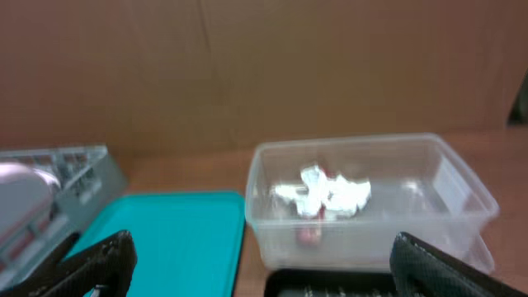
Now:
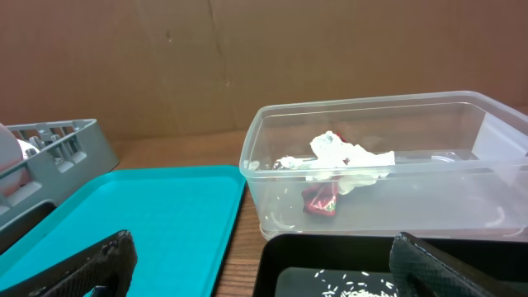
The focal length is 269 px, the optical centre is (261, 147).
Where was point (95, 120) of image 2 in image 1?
[105, 149]
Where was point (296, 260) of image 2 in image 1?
[291, 285]
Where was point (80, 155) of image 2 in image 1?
[96, 185]
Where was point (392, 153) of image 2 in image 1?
[368, 183]
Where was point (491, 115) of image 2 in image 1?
[446, 159]
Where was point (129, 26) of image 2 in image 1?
[131, 61]
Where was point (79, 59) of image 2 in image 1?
[84, 89]
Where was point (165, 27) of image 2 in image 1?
[166, 62]
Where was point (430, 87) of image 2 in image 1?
[405, 112]
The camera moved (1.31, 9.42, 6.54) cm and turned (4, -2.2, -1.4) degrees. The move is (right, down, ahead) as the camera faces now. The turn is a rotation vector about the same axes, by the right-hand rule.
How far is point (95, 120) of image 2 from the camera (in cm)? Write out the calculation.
Same point in image 1: (105, 149)
Lens distortion: small
Without the rotation = (105, 149) rotated by (-4, 2.2, 1.4) degrees = (118, 164)
Parallax in y = 164 − 120 = 44 px
Pixels from centre = 164 − 147 = 17 px
Depth = (focal length × move down − pixels from centre × move ahead) ÷ parallax = (269 × 9.42 − 17 × 6.54) ÷ 44 = (2533.98 − 111.18) ÷ 44 = 2422.8 ÷ 44 = 55.1 cm
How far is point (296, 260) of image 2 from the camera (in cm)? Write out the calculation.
Same point in image 1: (291, 285)
Lens distortion: small
Without the rotation = (291, 285) rotated by (-4, 2.2, 1.4) degrees = (299, 311)
Parallax in y = 311 − 260 = 51 px
Pixels from centre = 311 − 147 = 164 px
Depth = (focal length × move down − pixels from centre × move ahead) ÷ parallax = (269 × 9.42 − 164 × 6.54) ÷ 51 = (2533.98 − 1072.56) ÷ 51 = 1461.42 ÷ 51 = 28.7 cm
